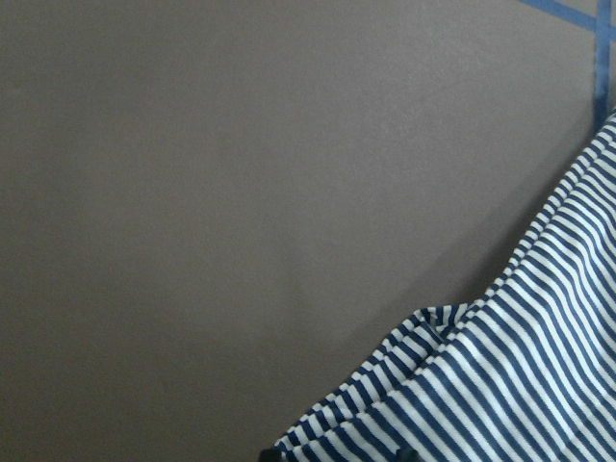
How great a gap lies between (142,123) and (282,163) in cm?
6.1

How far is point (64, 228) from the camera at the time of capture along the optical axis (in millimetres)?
173

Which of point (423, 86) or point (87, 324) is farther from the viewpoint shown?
point (423, 86)

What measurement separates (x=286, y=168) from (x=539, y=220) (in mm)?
127

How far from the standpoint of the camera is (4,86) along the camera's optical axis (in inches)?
6.97

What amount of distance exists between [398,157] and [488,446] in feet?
0.419

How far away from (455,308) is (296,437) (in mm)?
86

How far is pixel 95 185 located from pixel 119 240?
2.4 cm

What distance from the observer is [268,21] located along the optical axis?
208 mm

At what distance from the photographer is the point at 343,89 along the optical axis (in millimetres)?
211

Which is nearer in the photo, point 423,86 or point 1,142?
point 1,142

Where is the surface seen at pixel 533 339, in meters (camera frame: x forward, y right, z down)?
(0.188, 0.095, 0.045)

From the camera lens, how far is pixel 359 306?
19.5 cm

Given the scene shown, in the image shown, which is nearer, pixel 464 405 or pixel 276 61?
pixel 464 405

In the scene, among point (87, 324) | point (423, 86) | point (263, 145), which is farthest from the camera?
point (423, 86)

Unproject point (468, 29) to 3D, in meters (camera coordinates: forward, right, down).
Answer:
(0.235, 0.084, -0.107)

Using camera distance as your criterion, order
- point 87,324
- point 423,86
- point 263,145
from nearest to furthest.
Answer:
1. point 87,324
2. point 263,145
3. point 423,86

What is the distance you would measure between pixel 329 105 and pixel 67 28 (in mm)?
115

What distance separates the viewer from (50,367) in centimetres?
16.4

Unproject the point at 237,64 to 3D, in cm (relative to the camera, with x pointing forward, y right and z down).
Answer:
(20.1, -3.2, -7.6)

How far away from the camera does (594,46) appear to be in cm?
25.6

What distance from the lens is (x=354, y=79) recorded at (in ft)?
0.701

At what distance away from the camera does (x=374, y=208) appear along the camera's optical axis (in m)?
0.205
